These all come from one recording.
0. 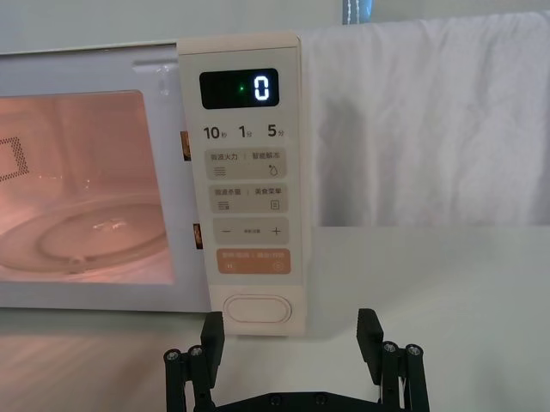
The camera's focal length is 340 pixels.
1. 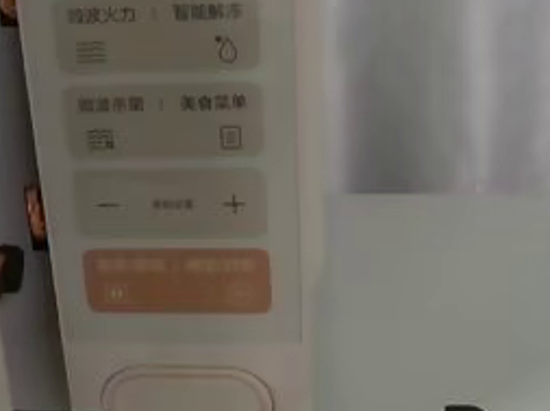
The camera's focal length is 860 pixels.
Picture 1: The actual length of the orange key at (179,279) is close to 2 inches.
